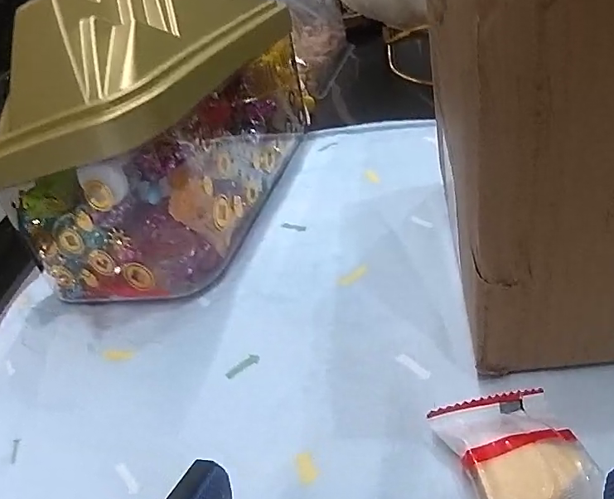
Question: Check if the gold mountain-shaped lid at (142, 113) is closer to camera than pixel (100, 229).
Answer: Yes

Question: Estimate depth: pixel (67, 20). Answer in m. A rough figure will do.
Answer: I'd estimate 0.20 m.

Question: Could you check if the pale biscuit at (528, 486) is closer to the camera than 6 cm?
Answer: No

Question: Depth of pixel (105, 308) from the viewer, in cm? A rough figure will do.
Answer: Somewhere near 26 cm.

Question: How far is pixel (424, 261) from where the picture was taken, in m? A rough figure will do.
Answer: The depth is 0.23 m.

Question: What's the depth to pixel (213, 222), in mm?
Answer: It's 251 mm away.

